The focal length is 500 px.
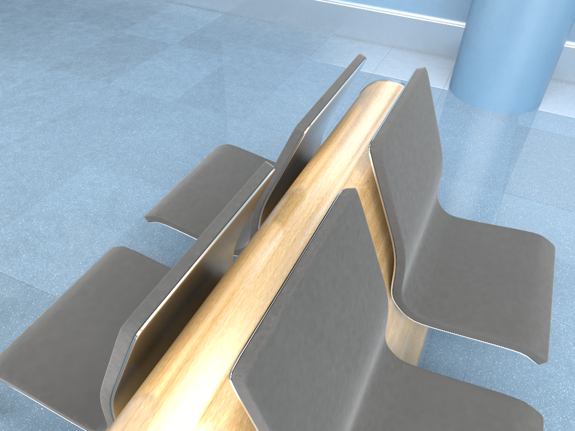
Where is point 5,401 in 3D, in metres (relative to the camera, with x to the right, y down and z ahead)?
(-0.90, 0.59, 1.58)

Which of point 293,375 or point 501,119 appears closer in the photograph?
point 293,375

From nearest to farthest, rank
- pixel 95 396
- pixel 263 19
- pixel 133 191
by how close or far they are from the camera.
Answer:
1. pixel 95 396
2. pixel 133 191
3. pixel 263 19

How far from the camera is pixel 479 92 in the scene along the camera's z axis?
3.09 m

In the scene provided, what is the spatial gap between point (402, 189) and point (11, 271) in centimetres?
160

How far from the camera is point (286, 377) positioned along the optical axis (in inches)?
30.7

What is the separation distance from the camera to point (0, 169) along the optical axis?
8.19 ft

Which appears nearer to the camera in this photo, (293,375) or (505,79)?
(293,375)

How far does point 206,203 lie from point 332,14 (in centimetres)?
271

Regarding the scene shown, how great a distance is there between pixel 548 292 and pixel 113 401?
1240 mm

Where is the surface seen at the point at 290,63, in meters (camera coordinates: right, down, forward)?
(0.02, -1.08, 3.54)

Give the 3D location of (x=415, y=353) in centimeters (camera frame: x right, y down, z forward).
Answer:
(43, 46, 166)

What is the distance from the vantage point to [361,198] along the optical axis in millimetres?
1228

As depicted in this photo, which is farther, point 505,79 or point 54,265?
point 505,79

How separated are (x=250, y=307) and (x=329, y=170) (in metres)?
0.47

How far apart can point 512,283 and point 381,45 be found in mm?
2799

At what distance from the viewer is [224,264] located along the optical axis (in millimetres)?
1295

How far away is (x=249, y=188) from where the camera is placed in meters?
1.01

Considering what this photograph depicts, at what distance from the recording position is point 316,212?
1.12 metres

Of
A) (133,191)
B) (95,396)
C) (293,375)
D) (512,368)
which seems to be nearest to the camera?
(293,375)

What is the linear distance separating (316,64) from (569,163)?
1.76 m

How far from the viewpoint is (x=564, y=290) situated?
202 centimetres

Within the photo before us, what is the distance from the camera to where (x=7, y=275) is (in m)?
1.98
